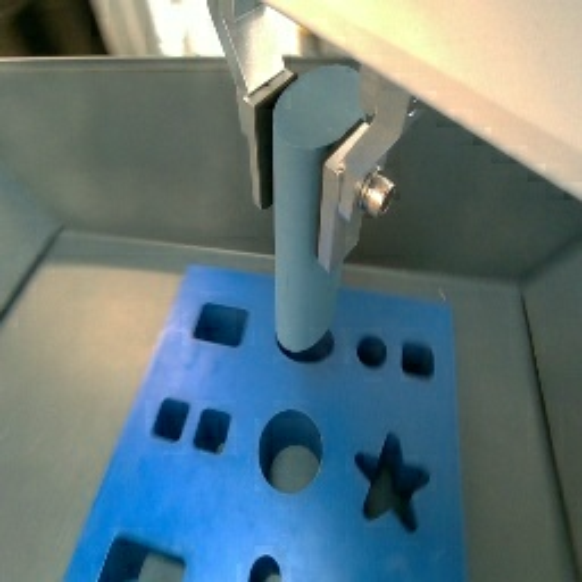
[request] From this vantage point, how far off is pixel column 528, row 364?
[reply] It's about 0.303 meters away.
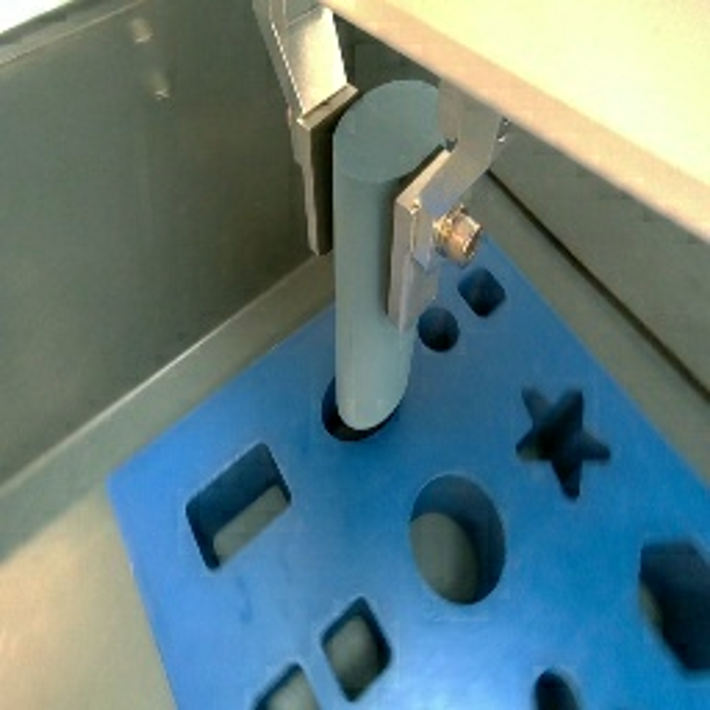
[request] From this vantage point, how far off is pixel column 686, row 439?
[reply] It's about 0.263 meters away.
